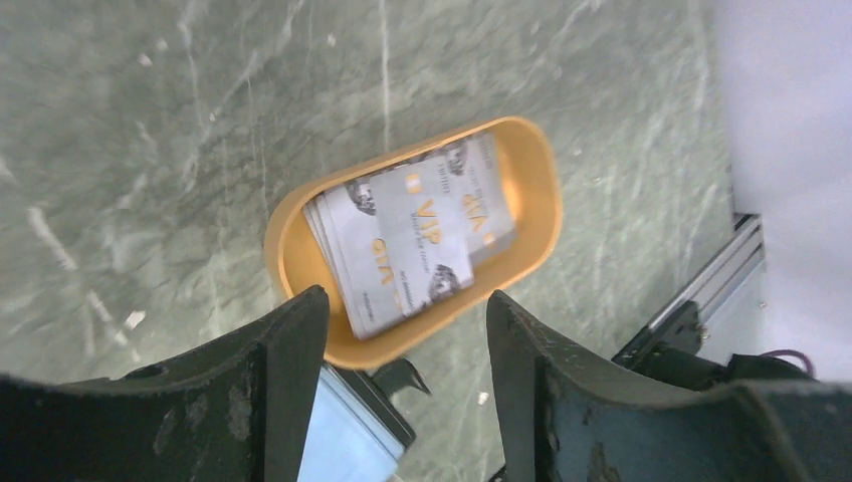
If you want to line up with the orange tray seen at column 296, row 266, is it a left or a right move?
left
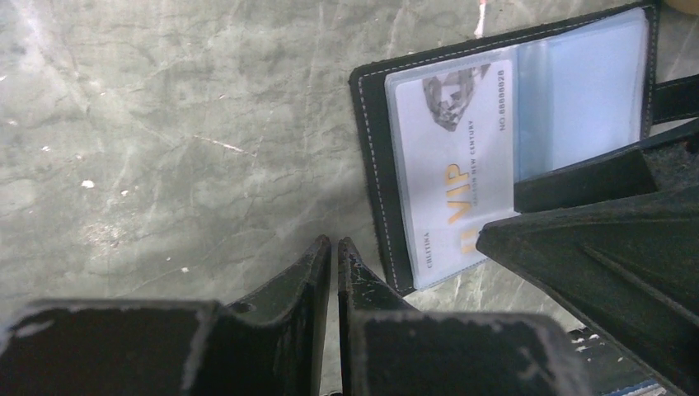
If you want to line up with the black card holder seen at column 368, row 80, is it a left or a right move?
right
